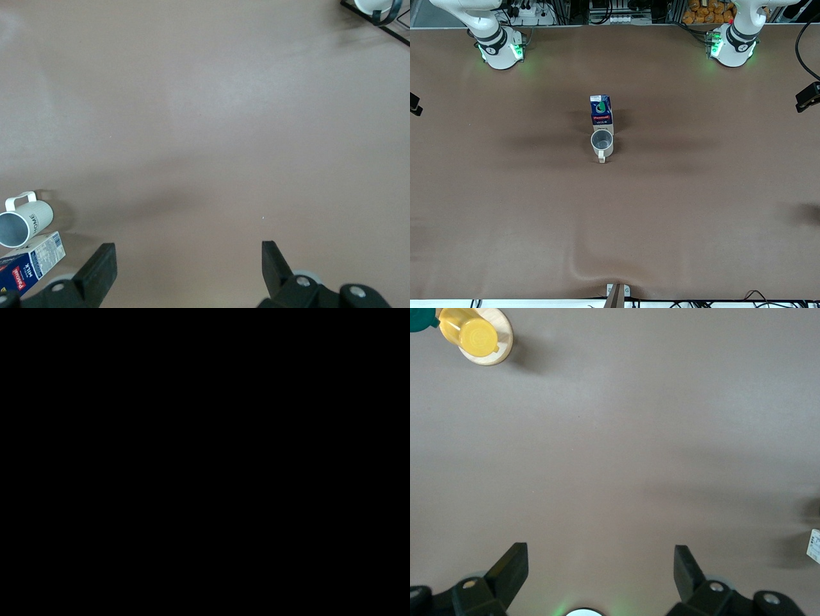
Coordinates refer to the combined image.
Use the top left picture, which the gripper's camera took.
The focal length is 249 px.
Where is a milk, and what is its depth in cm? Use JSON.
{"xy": [28, 265], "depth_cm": 52.3}
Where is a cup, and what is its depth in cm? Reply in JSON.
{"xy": [22, 221], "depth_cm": 56.3}
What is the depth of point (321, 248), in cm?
66.0
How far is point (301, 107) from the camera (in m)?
0.60
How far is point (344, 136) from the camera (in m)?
0.62
